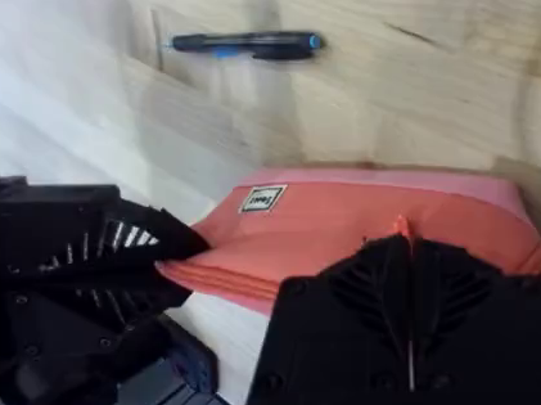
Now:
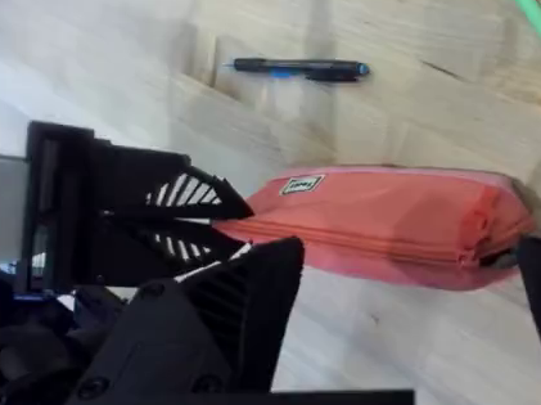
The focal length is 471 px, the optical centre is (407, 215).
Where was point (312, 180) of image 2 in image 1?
[273, 194]
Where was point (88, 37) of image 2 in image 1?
[32, 19]
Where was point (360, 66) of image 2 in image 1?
[310, 38]
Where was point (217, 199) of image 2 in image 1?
[154, 239]
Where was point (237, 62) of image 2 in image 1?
[175, 41]
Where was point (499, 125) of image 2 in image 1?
[497, 109]
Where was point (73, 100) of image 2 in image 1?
[41, 92]
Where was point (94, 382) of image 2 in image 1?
on the gripper
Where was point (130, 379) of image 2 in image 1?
on the gripper
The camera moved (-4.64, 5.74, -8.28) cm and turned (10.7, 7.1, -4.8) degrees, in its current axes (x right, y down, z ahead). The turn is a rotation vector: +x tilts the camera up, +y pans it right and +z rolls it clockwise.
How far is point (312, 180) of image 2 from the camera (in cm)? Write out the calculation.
In image 1: (273, 194)
Lens distortion: small
Without the rotation = (273, 194) rotated by (-10.7, -7.1, 4.8) degrees = (205, 269)
Disparity in x = 205 - 312 = -107 px
Pixels from centre = 205 - 407 = -202 px
Depth = (focal length * move right - pixels from centre * move ahead) / disparity = (471 * (-4.64) - (-202) * (-8.28)) / (-107) = (-2185.44 - 1672.56) / (-107) = -3858 / (-107) = 36.1 cm
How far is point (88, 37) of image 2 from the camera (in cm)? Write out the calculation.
In image 1: (32, 19)
Lens distortion: small
Without the rotation = (32, 19) rotated by (-10.7, -7.1, 4.8) degrees = (-28, 67)
Disparity in x = -28 - 88 = -116 px
Pixels from centre = -28 - 407 = -435 px
Depth = (focal length * move right - pixels from centre * move ahead) / disparity = (471 * (-4.64) - (-435) * (-8.28)) / (-116) = (-2185.44 - 3601.8) / (-116) = -5787.24 / (-116) = 49.9 cm
